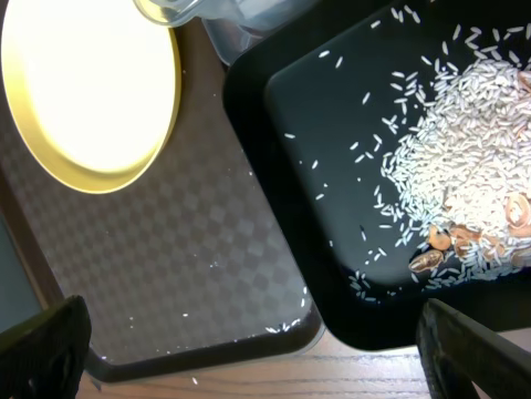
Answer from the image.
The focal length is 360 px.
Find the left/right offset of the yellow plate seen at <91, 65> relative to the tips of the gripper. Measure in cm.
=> 13.2 cm left.
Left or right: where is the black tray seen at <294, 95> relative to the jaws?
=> Right.
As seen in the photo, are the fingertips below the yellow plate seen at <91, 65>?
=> Yes.
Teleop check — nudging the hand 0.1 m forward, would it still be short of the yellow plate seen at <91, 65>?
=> Yes.
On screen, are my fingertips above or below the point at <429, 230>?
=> Below.
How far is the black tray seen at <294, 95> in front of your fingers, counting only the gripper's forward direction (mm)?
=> 168 mm.
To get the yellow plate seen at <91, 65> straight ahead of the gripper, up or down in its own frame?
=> Up.
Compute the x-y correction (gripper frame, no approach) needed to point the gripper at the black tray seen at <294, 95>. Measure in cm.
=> 2.9 cm right / 3.5 cm up.
